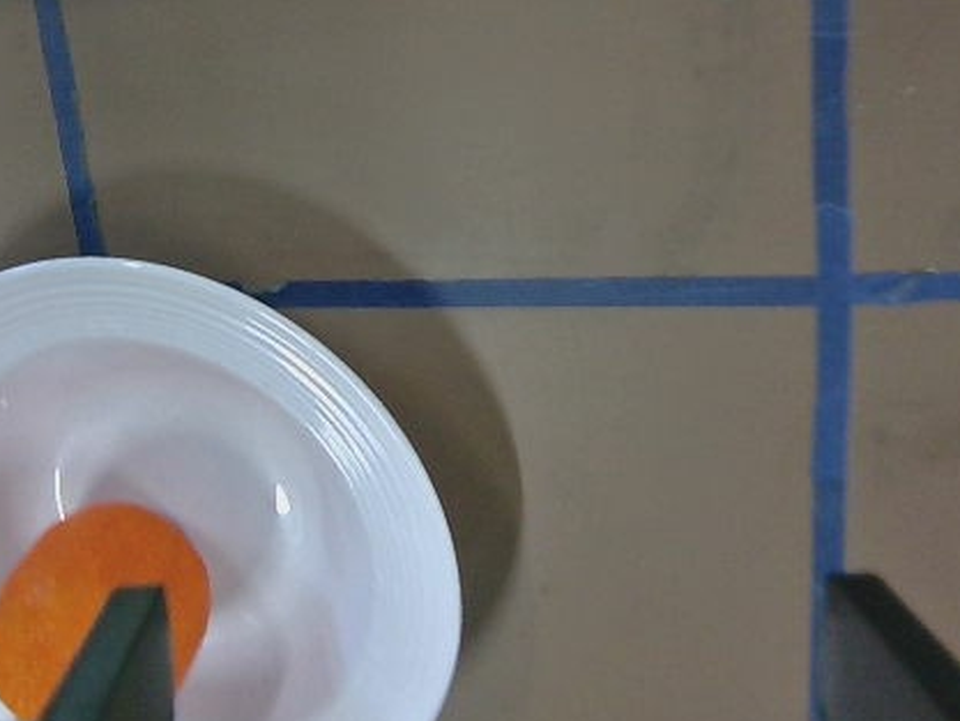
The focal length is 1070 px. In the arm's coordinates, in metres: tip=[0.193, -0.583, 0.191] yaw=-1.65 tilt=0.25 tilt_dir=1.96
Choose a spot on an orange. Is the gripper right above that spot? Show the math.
Orange: pixel (111, 547)
Going straight down, the gripper lands at: (580, 270)
Gap right in the picture ≈ -0.152 m
Gap up in the picture ≈ -0.092 m
Picture right, in the arm's axes = (cos(yaw), sin(yaw)) = (cos(-1.65), sin(-1.65)) = (-0.079, -0.997)
Picture up, in the arm's axes = (-sin(yaw), cos(yaw)) = (0.997, -0.079)
Move = gap right · picture right + gap up · picture up = -0.152 · (-0.079, -0.997) + (-0.092) · (0.997, -0.079) = (-0.080, 0.159) m
New position = tip + move = (0.193, -0.583) + (-0.080, 0.159) = (0.113, -0.424) m
Length of the move = √((-0.080)² + 0.159²) = 0.178 m
Lined up (within 0.02 m)? 0.178 ≥ 0.02, so no
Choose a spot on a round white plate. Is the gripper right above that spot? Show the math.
Round white plate: pixel (65, 385)
Going straight down, the gripper lands at: (580, 270)
Gap right in the picture ≈ -0.176 m
Gap up in the picture ≈ -0.044 m
Picture right, in the arm's axes = (cos(yaw), sin(yaw)) = (cos(-1.65), sin(-1.65)) = (-0.079, -0.997)
Picture up, in the arm's axes = (-sin(yaw), cos(yaw)) = (0.997, -0.079)
Move = gap right · picture right + gap up · picture up = -0.176 · (-0.079, -0.997) + (-0.044) · (0.997, -0.079) = (-0.030, 0.179) m
New position = tip + move = (0.193, -0.583) + (-0.030, 0.179) = (0.163, -0.404) m
Length of the move = √((-0.030)² + 0.179²) = 0.181 m
Lined up (within 0.02 m)? 0.181 ≥ 0.02, so no
